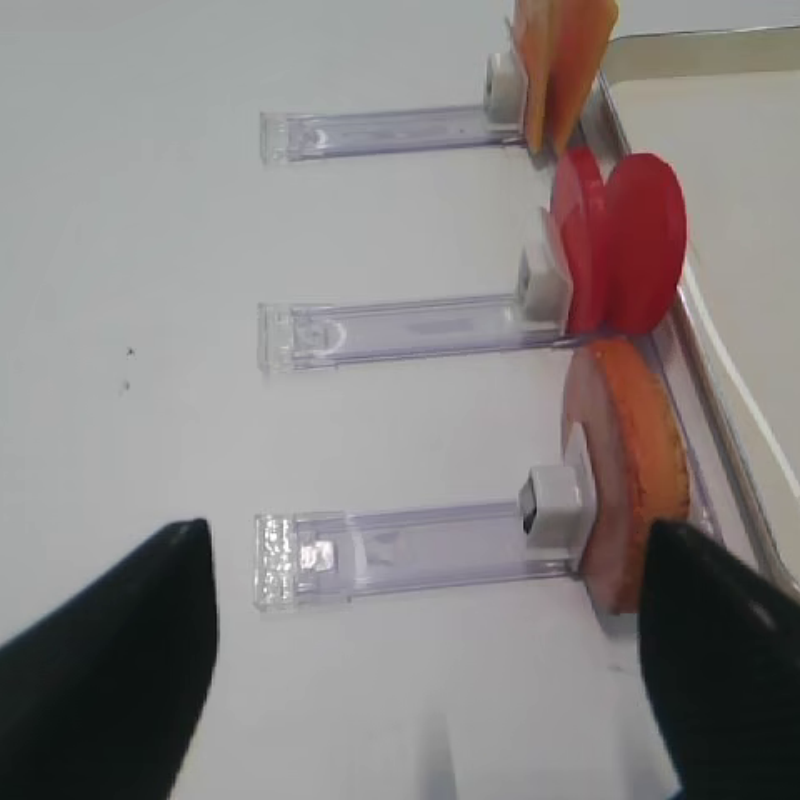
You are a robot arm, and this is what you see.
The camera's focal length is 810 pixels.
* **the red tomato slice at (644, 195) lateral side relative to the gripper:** right
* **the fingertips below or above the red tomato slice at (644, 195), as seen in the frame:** below
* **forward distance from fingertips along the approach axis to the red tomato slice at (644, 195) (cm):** 24.3
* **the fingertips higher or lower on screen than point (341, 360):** lower
